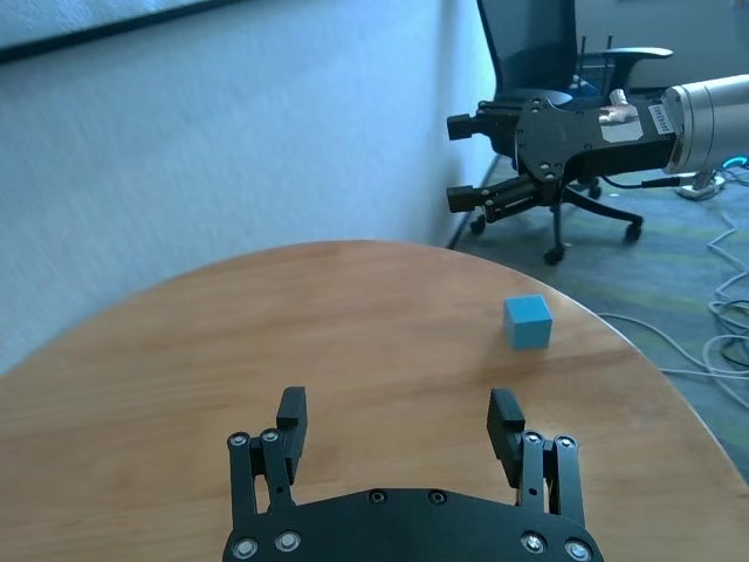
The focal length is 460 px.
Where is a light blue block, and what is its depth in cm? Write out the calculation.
Position in the image: (527, 322)
Opposite edges: (527, 295), (527, 348)
Span in pixels = 348 - 295 = 53 px
Real span ≈ 4.2 cm
Depth = focal length * real span / span in pixels = 460 * 4.2 / 53 = 36.5 cm
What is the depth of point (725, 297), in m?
1.415
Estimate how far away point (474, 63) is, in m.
1.782
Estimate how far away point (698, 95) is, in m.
0.287
